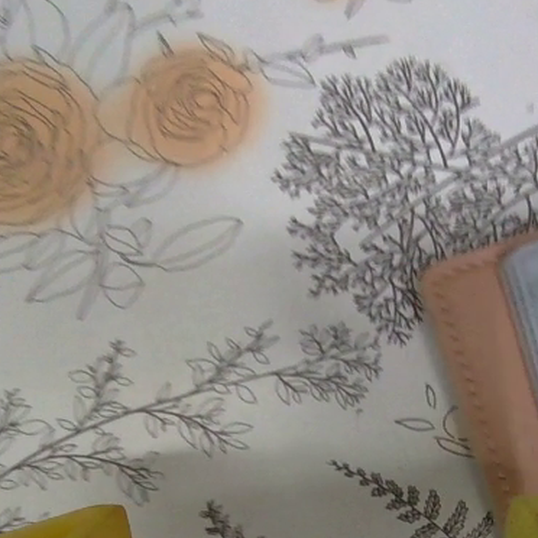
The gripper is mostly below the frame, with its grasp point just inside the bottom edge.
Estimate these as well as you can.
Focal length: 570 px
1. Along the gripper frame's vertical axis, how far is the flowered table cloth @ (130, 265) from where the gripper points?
1.2 inches up
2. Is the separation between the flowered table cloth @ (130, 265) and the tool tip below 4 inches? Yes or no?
yes
